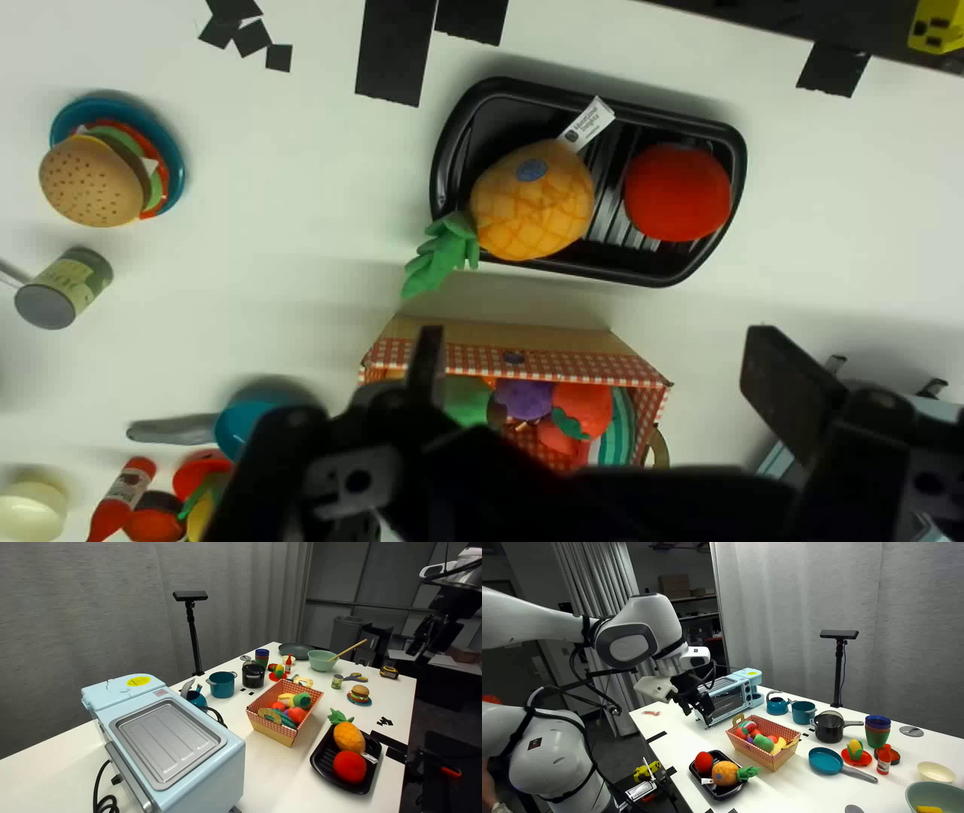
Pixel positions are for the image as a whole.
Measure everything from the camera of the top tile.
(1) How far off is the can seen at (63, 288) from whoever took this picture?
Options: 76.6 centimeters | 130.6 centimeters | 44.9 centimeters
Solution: 44.9 centimeters
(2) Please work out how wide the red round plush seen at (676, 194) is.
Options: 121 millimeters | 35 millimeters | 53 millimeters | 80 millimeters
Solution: 80 millimeters
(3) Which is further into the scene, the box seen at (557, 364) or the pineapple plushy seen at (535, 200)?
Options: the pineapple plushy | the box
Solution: the box
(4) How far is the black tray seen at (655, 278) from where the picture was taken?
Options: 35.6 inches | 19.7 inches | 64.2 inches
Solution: 19.7 inches
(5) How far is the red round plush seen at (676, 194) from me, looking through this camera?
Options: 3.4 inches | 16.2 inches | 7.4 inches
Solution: 16.2 inches
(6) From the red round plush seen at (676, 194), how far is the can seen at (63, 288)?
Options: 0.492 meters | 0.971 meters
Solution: 0.492 meters
